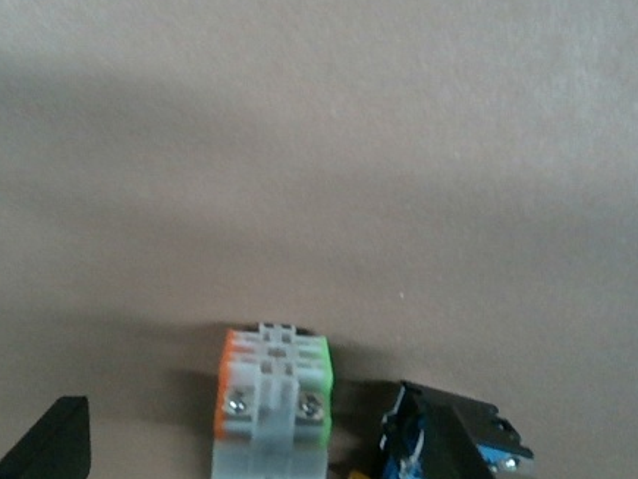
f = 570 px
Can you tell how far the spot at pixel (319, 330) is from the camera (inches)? 6.9 inches
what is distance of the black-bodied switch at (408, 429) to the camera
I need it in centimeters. 16.6 centimeters
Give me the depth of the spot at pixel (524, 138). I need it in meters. 0.164 meters
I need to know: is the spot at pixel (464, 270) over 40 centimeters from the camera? no
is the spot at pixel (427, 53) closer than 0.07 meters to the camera no
